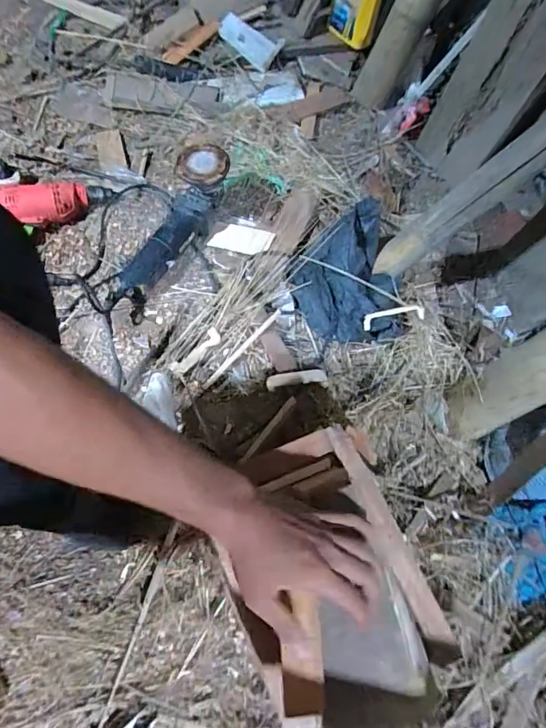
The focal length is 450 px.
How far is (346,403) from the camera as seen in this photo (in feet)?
2.31

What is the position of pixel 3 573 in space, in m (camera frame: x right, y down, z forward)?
(-0.361, 0.280, 0.601)

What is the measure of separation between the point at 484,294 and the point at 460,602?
54.1 centimetres

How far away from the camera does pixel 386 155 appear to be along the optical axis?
3.138ft

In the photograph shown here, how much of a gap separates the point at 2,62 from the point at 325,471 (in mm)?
1162

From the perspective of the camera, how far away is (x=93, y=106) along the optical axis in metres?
0.94

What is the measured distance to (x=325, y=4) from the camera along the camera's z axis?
40.40 inches

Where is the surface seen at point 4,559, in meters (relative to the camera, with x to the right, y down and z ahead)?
(-0.365, 0.266, 0.609)

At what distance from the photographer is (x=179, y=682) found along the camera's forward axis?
1.857 feet

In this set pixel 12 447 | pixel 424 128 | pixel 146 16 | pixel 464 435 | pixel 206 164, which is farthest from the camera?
pixel 146 16

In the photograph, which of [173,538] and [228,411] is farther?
[228,411]

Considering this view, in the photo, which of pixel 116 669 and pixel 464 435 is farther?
pixel 464 435

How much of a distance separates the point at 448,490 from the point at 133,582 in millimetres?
460

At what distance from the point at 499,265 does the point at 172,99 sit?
757 millimetres

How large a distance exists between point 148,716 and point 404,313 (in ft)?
2.14

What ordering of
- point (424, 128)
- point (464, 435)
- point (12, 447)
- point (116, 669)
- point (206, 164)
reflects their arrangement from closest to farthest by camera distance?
point (12, 447) → point (116, 669) → point (464, 435) → point (206, 164) → point (424, 128)

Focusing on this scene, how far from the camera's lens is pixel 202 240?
0.83 metres

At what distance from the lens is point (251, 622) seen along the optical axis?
0.46 metres

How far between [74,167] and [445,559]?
3.099 ft

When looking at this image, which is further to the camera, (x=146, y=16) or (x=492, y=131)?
(x=146, y=16)

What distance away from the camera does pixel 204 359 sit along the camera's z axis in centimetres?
73.4

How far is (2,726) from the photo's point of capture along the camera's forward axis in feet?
1.76

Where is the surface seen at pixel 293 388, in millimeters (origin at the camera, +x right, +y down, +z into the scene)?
(33, 39, 711)
